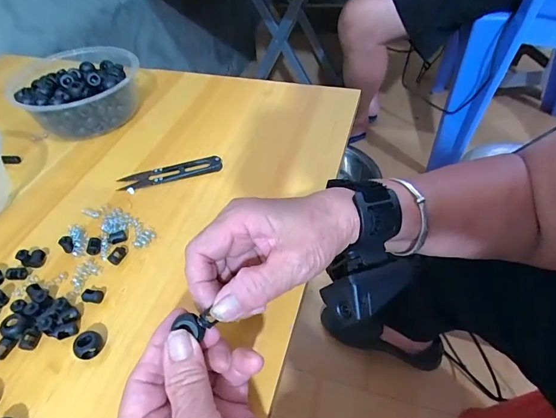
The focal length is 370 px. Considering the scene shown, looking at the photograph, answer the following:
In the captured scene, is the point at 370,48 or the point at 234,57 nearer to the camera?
the point at 370,48

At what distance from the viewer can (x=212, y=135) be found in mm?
398

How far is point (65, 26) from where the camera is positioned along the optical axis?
647 mm

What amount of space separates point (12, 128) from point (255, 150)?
0.285 meters

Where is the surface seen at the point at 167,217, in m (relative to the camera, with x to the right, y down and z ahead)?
(-0.097, 0.008, 0.326)

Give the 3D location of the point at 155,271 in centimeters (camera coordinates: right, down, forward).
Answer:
(-9.6, 4.9, 29.0)

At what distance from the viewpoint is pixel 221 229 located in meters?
0.211

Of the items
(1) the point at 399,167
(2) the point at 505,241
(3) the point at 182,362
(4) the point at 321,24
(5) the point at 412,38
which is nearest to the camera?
(3) the point at 182,362

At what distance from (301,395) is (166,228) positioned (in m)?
0.501

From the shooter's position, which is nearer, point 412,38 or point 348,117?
point 348,117

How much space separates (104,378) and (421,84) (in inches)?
51.29

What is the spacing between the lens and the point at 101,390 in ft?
0.763

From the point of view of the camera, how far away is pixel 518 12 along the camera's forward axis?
2.270 ft

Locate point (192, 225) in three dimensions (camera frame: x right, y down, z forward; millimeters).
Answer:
(-74, 14, 321)

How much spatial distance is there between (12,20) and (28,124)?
279 mm

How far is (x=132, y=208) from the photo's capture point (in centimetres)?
33.7

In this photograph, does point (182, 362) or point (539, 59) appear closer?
point (182, 362)

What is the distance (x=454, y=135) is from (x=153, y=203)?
0.783 m

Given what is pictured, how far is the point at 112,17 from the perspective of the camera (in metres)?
0.744

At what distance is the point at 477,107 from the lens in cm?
84.5

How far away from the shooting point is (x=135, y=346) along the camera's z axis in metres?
0.249

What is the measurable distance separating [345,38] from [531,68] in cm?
66.2

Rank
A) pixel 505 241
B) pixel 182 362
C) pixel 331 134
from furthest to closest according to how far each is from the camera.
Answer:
pixel 331 134 → pixel 505 241 → pixel 182 362
